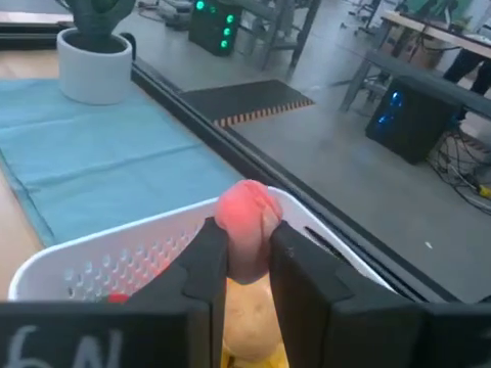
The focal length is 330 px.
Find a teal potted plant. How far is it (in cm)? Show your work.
Location: (97, 51)
Endpoints: (57, 52), (135, 52)
Size in pixels = 135 - 57 = 78 px
True size ≈ 10.1 cm
Distance = focal length * true size / size in pixels = 330 * 10.1 / 78 = 42.7 cm
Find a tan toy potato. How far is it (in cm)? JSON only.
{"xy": [254, 349], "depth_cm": 18.6}
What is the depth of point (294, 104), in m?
2.818
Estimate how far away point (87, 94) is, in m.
0.456
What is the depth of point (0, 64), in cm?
49.5
